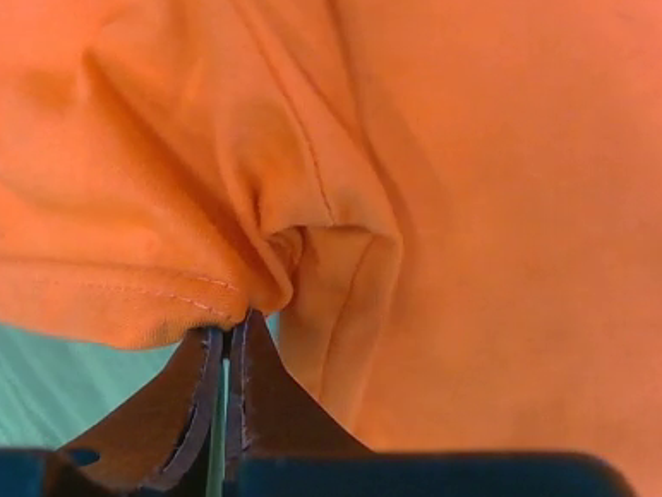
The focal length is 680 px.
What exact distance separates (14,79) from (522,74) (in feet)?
0.381

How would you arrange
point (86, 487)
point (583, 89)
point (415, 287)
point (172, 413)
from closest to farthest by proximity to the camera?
point (86, 487) → point (172, 413) → point (583, 89) → point (415, 287)

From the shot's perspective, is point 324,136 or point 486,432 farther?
point 486,432

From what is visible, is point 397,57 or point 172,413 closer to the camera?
point 172,413

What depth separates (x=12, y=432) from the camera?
0.716 ft

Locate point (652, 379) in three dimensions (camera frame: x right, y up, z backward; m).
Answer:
(0.073, -0.030, -0.164)

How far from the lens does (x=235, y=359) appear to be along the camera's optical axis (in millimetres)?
112

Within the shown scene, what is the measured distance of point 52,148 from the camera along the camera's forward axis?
5.95 inches

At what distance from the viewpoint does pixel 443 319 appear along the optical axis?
16.9 cm

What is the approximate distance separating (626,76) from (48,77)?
126 mm

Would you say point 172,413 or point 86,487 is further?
point 172,413

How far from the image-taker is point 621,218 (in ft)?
0.496

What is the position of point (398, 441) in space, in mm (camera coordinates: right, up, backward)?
(18, -51, -185)

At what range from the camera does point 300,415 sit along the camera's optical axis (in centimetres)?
8.8

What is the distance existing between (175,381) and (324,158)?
0.066 meters

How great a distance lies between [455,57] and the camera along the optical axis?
0.144m

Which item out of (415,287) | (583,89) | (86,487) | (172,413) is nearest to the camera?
(86,487)

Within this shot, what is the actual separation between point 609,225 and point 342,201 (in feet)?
0.188

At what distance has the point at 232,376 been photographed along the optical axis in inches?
4.09

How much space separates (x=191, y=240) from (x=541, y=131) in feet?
0.259

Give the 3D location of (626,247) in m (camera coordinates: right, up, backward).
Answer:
(0.063, 0.000, -0.153)

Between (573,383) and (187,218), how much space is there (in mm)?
100

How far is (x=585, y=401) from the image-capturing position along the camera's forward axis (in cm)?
17.0
